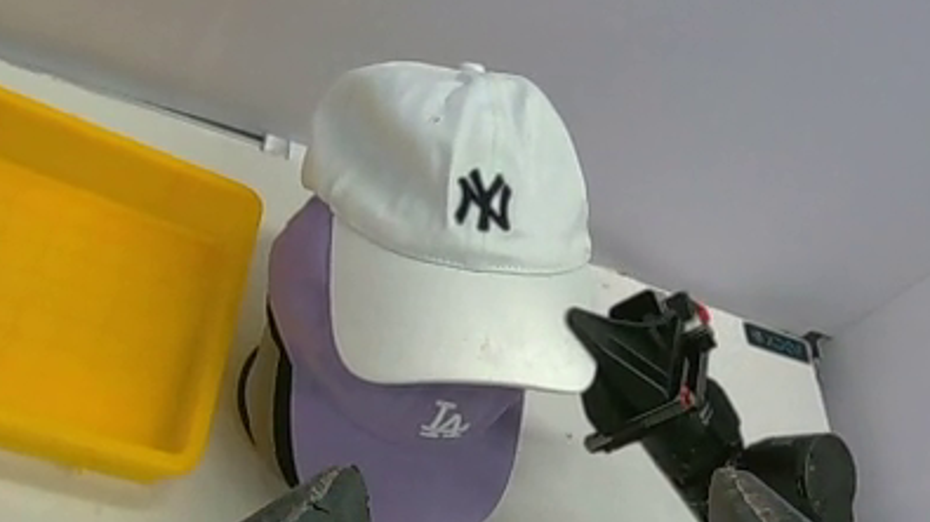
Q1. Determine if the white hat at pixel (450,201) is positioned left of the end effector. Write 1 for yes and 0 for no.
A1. 1

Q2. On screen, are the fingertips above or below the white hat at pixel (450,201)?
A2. below

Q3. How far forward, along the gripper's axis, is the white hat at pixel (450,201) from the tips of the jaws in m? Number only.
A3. 0.327

